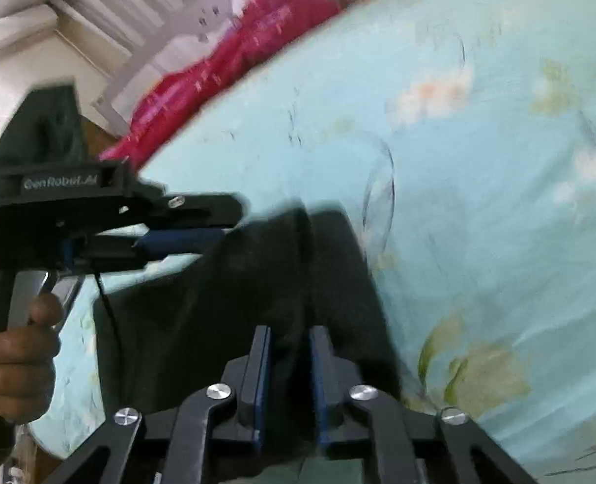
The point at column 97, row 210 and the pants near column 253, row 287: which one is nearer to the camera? The point at column 97, row 210
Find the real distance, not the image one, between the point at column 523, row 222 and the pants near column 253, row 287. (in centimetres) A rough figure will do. Approximately 16 cm
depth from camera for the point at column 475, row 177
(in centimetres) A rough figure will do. Approximately 17 cm
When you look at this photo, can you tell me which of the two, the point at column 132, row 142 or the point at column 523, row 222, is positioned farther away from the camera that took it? The point at column 132, row 142
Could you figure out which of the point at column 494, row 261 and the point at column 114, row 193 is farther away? The point at column 494, row 261
